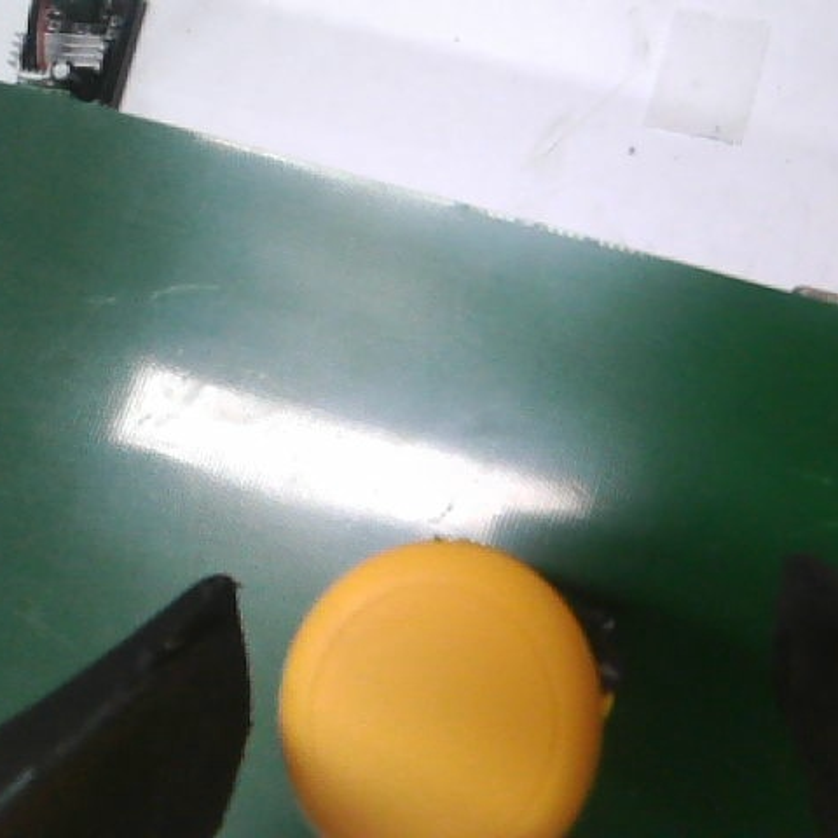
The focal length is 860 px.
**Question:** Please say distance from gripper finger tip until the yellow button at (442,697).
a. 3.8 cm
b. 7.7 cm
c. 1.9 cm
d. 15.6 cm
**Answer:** c. 1.9 cm

